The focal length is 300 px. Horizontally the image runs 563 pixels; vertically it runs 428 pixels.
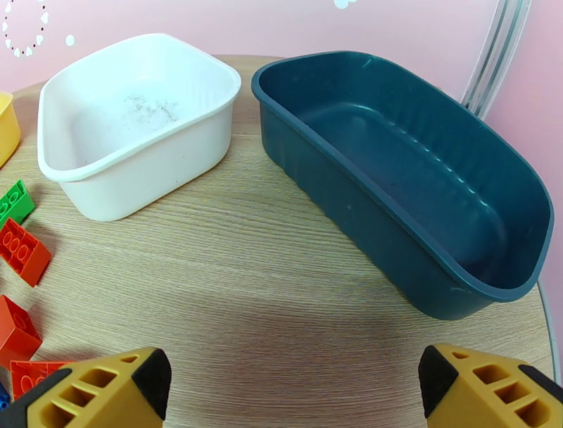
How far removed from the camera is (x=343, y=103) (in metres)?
0.289

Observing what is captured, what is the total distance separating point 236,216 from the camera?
20.3 centimetres

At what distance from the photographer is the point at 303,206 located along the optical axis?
0.214 meters

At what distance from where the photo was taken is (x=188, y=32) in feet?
1.109

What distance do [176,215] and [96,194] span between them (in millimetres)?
62

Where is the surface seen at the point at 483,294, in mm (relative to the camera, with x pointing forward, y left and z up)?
(111, -89, -33)

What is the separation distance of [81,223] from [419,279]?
0.782ft

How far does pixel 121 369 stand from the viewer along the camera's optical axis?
0.069 meters

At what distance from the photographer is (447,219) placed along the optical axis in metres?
0.217

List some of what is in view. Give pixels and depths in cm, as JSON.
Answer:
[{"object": "white bin", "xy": [141, 170], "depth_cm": 16.3}]

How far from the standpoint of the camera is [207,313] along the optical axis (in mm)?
161

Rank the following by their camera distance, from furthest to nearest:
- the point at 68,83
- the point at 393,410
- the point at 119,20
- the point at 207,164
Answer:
the point at 119,20, the point at 68,83, the point at 207,164, the point at 393,410

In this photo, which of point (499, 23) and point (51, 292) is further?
point (499, 23)

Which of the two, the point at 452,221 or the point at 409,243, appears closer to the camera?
the point at 409,243

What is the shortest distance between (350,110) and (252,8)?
0.676 feet

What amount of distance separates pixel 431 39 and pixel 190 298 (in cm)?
44.0

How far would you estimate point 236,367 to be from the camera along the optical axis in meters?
0.144

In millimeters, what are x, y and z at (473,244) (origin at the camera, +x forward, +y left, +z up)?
(205, -149, -18)
